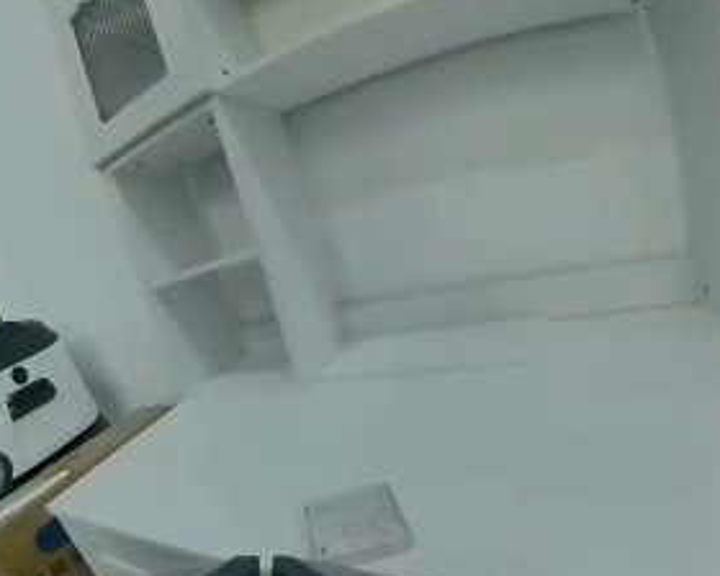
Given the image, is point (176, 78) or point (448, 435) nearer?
point (448, 435)

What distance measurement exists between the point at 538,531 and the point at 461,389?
267 millimetres

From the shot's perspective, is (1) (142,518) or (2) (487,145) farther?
(2) (487,145)

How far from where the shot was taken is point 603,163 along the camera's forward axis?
66.4cm

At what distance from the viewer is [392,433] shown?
1.505ft

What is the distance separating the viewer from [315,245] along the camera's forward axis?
79.4cm

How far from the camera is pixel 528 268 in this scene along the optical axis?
739 millimetres

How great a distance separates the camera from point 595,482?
1.016 feet

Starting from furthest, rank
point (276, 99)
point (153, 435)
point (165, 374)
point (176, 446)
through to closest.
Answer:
1. point (165, 374)
2. point (276, 99)
3. point (153, 435)
4. point (176, 446)

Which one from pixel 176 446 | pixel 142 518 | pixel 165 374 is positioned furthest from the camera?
pixel 165 374

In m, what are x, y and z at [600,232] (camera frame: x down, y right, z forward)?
(-0.109, 0.434, 0.690)

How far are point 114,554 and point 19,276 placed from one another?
139.6 centimetres

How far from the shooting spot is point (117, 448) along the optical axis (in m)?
0.78

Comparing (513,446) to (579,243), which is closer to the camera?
(513,446)

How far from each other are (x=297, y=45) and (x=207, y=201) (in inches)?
18.97

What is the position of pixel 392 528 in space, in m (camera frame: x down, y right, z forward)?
(0.198, 0.035, 0.290)

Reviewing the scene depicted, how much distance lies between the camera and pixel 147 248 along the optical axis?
0.70 meters

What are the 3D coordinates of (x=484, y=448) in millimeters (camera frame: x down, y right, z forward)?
(164, 138, 393)

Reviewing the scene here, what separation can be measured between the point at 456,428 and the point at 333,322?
1.339 ft

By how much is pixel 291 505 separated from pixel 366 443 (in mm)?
126

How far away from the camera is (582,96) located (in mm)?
648

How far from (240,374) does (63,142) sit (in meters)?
0.94

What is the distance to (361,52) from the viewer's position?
1.980 feet
